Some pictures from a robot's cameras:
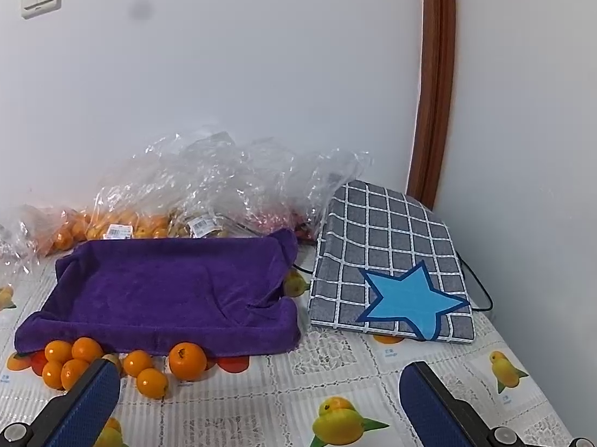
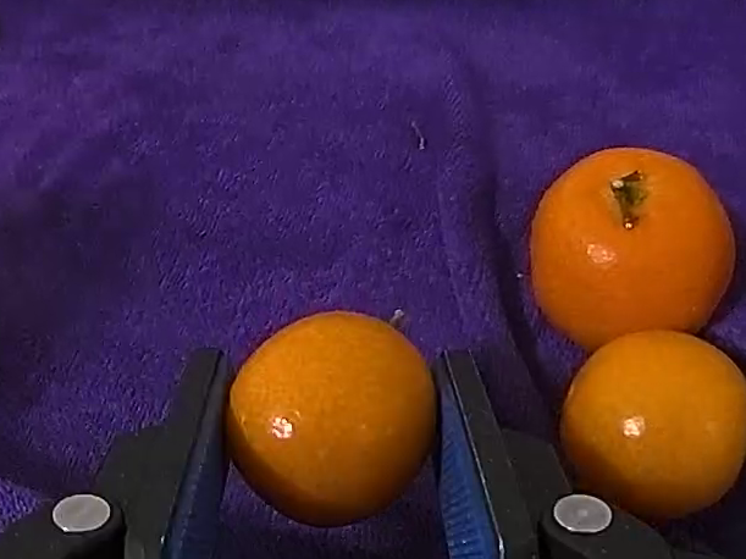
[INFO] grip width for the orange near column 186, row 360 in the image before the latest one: 4.3 cm
